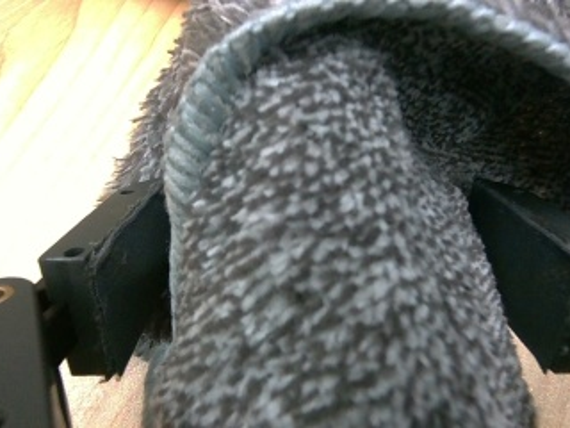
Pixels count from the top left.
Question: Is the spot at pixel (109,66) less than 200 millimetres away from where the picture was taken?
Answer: yes

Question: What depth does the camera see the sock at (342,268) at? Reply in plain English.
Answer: It's roughly 44 millimetres from the lens.

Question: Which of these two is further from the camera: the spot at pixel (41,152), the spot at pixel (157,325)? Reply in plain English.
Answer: The spot at pixel (41,152) is the farther one.

